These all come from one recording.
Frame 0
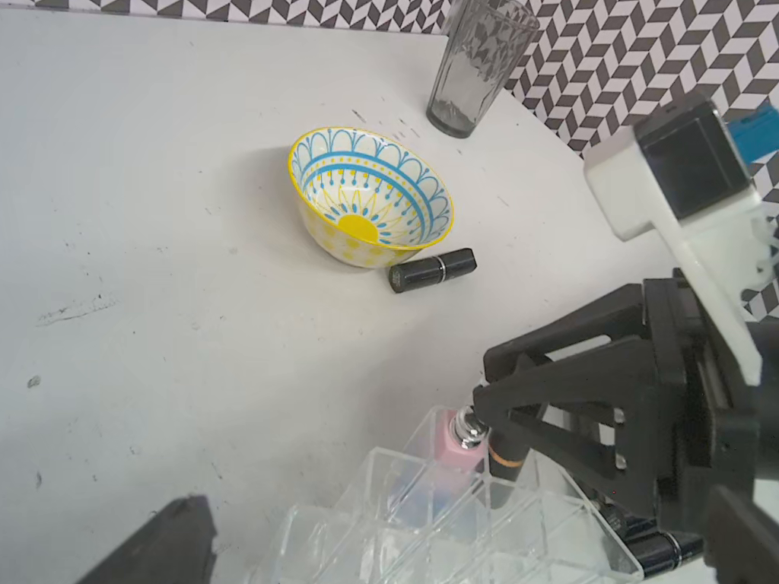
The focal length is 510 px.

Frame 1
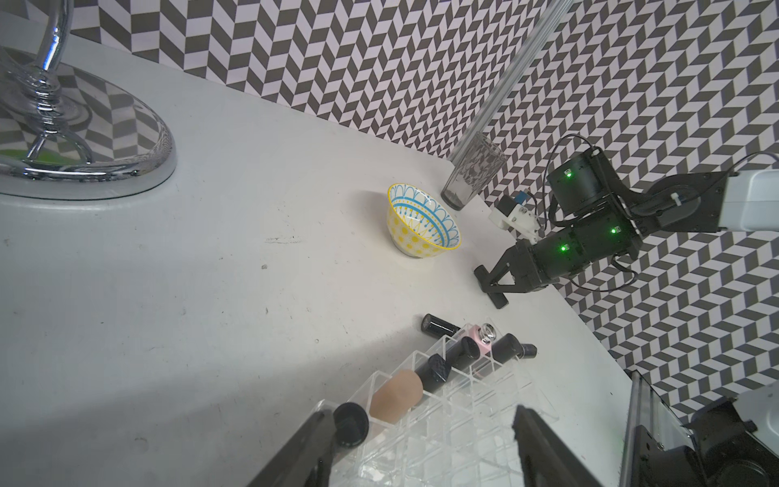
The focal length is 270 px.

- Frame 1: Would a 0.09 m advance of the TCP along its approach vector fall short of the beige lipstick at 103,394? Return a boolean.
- false
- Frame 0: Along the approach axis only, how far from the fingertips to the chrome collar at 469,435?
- around 0.103 m
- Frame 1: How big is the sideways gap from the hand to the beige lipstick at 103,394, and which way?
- left 0.170 m
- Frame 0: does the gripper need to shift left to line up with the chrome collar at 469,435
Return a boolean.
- false
